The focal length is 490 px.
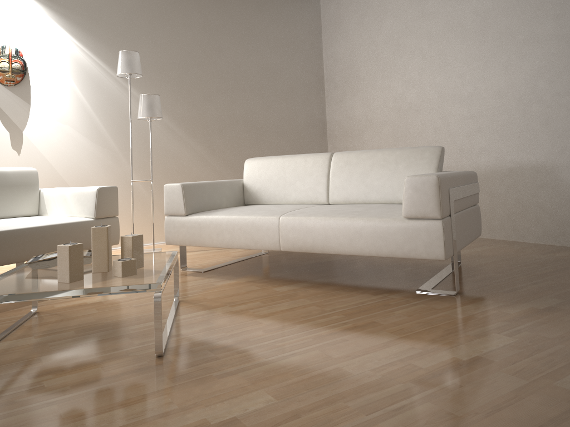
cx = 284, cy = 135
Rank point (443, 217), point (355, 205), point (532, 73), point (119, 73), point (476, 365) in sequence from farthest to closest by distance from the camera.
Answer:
1. point (119, 73)
2. point (532, 73)
3. point (355, 205)
4. point (443, 217)
5. point (476, 365)

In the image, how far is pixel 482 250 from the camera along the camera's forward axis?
3461mm

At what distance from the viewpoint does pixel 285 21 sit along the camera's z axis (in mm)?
5576

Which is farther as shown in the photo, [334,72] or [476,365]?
[334,72]

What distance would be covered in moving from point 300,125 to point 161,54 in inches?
68.5

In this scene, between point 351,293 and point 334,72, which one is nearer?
point 351,293

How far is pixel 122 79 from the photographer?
178 inches

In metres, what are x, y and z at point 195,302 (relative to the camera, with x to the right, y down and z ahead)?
(-0.44, 0.82, 2.41)

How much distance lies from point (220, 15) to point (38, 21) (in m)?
1.75

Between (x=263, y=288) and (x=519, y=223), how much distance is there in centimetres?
224

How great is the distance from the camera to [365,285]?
2.59 meters

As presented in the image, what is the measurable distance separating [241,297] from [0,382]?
3.73ft

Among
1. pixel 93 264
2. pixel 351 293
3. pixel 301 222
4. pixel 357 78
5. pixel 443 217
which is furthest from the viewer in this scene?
pixel 357 78

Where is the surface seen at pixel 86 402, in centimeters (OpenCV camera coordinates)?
(-56, 75, 138)

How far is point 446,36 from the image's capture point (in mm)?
4336

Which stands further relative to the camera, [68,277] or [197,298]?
[197,298]

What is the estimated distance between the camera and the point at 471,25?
13.5 feet

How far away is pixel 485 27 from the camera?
401 cm

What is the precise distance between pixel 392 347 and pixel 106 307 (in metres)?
1.44

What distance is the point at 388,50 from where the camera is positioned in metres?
4.94

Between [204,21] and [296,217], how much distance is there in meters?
3.02

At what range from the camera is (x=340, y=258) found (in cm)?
339

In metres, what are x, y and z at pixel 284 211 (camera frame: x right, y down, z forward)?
(0.00, 0.44, 2.80)
